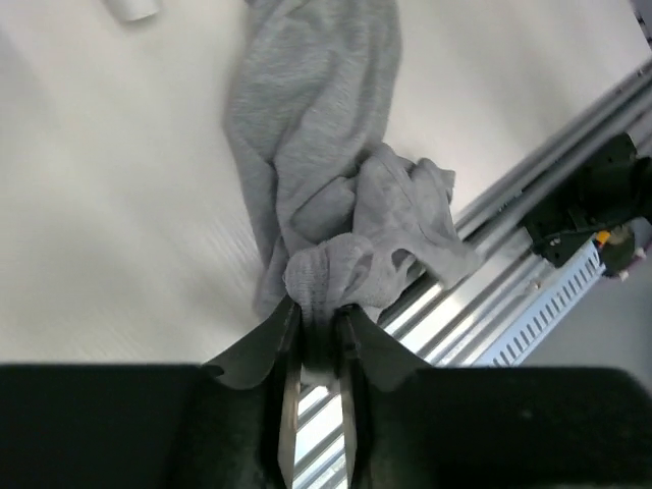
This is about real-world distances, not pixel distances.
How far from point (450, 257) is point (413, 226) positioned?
0.165 feet

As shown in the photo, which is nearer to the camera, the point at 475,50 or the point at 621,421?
the point at 621,421

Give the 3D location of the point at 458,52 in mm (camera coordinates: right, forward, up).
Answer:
(136, 409, 203)

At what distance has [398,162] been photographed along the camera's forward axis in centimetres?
32.5

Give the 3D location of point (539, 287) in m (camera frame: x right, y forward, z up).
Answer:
(0.228, 0.425, -0.043)

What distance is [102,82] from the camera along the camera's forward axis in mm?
291

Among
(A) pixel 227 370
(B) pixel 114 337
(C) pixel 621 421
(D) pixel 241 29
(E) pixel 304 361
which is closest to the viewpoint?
(C) pixel 621 421

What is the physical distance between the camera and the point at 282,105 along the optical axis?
0.32 m

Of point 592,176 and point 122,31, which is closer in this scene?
point 122,31

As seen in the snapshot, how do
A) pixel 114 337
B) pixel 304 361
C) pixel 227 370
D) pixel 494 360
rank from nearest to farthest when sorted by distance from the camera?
1. pixel 227 370
2. pixel 304 361
3. pixel 114 337
4. pixel 494 360

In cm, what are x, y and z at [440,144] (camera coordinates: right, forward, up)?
(11.2, 39.2, 10.3)

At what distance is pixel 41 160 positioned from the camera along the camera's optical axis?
0.27m

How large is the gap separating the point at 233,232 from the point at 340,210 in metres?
0.09

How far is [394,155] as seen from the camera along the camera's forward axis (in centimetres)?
32.6

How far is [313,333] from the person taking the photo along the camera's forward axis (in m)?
0.12

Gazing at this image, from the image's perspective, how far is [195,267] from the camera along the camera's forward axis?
1.000 feet

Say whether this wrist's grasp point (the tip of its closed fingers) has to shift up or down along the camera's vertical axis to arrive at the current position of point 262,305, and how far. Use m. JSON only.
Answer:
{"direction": "down", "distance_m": 0.026}

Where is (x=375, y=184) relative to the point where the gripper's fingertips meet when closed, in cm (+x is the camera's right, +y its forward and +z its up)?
(3.8, 15.1, 6.7)

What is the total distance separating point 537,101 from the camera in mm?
444

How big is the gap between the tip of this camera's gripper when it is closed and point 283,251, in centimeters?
16.4

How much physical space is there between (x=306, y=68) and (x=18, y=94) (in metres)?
0.20

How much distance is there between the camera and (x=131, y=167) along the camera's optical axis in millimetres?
294

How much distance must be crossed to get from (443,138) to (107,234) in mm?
312

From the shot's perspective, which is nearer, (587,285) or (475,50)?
(475,50)

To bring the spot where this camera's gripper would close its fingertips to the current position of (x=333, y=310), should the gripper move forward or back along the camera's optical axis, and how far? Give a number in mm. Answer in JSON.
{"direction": "back", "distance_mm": 24}

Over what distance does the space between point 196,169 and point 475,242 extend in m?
0.28

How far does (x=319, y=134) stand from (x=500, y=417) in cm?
29.4
